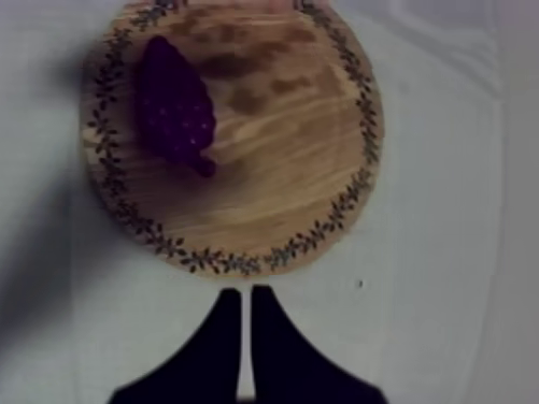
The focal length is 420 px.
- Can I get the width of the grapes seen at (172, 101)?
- Roughly 6.5 cm.
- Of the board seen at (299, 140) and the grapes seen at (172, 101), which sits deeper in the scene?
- The board.
